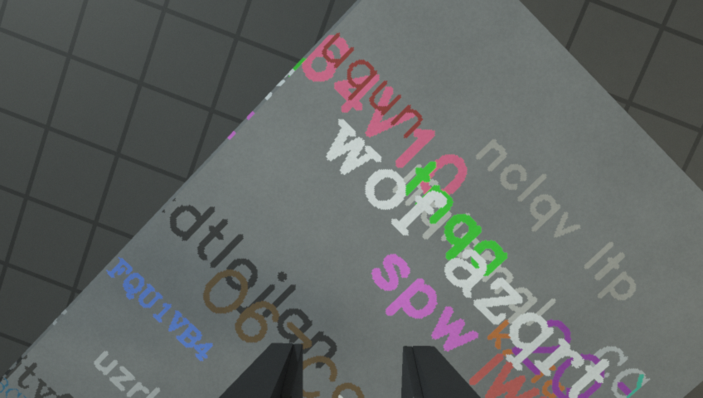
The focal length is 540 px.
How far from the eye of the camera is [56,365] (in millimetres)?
148

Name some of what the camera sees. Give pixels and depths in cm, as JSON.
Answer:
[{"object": "book", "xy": [407, 231], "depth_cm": 14.0}]

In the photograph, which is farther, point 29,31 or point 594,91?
point 29,31

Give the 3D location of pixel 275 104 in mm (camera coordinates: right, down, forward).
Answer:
(-19, -24, 137)

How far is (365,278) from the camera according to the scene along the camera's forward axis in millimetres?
142

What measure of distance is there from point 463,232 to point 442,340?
0.029m

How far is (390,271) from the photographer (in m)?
0.141

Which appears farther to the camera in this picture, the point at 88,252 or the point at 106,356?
the point at 88,252

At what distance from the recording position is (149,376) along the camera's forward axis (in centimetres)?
14.7

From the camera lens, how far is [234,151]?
5.47 inches

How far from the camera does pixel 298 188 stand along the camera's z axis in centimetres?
14.0

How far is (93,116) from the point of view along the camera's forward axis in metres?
0.162

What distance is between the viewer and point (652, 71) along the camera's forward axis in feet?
0.508

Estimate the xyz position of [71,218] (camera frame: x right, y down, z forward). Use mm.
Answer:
(-86, 6, 166)

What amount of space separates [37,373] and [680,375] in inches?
6.76

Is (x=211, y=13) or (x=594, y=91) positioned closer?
(x=594, y=91)

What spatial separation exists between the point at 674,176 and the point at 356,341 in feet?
0.298
